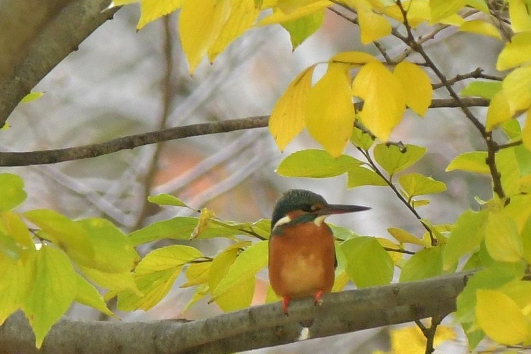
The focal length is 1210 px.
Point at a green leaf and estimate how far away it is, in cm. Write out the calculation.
Pixel: (49, 289)
Edges: (40, 344), (54, 248)
Span in the image = √((54 − 40)² + (344 − 248)²) = 97 px
Real span ≈ 7.2 cm
Depth = focal length × real span ÷ span in the image = 1210 × 7.2 ÷ 97 = 89.8 cm
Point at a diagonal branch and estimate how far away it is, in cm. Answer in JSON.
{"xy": [243, 321], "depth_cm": 102.2}
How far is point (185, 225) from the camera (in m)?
1.087
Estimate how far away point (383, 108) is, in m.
0.873
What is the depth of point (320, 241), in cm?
139.3
